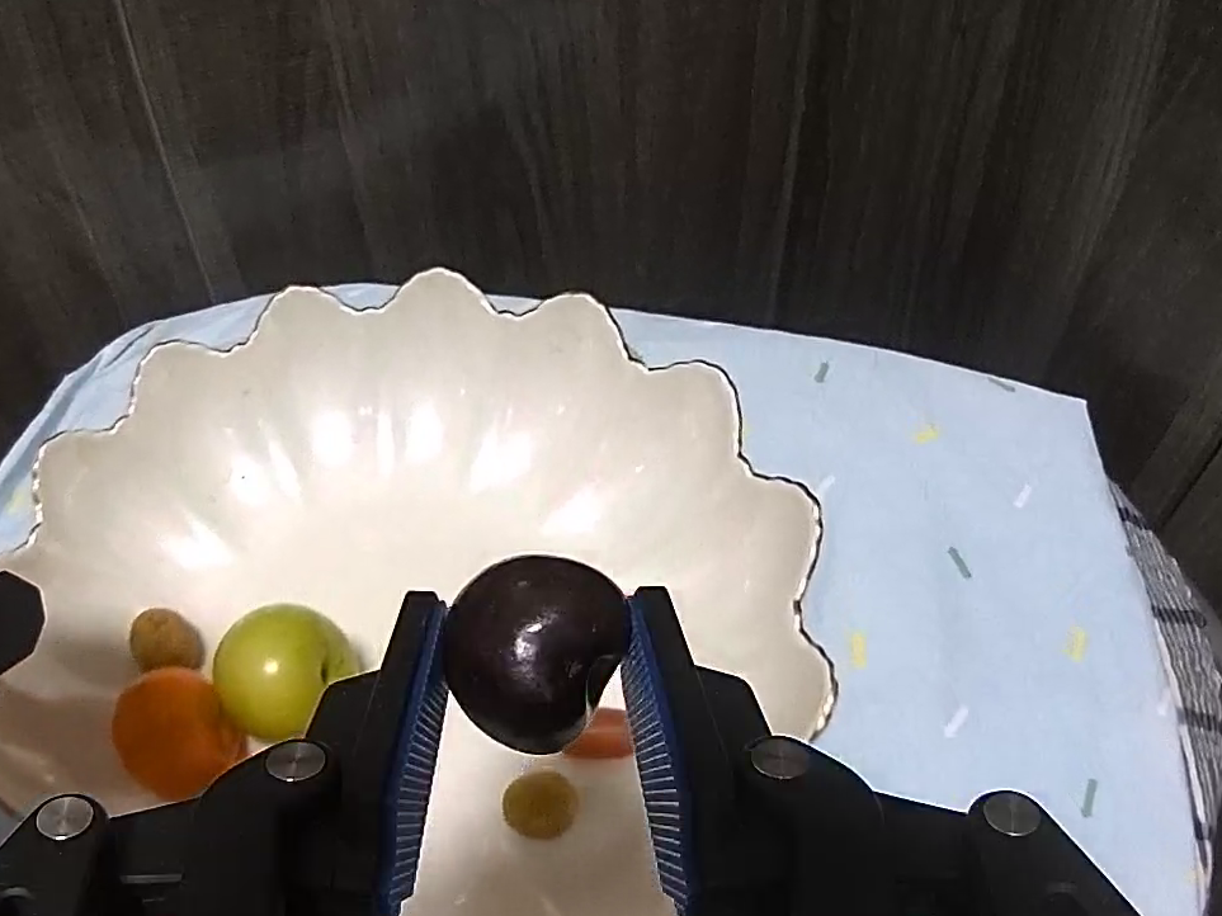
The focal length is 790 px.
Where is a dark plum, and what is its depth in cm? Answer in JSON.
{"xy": [538, 629], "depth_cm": 10.5}
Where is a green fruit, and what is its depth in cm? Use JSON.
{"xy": [278, 657], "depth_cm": 22.3}
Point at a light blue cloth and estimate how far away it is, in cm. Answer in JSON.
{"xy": [976, 607], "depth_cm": 26.7}
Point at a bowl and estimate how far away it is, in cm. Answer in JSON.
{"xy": [341, 463], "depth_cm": 32.1}
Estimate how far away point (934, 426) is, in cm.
33.2
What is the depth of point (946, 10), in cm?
36.5
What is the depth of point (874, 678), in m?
0.255
